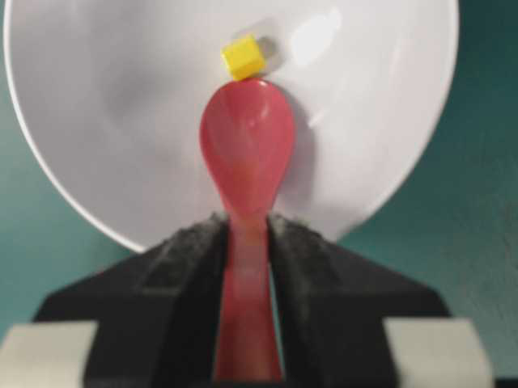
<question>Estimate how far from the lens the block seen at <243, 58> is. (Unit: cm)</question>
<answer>Depth: 20 cm.</answer>
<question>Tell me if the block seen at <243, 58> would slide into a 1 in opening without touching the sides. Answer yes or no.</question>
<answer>Yes</answer>
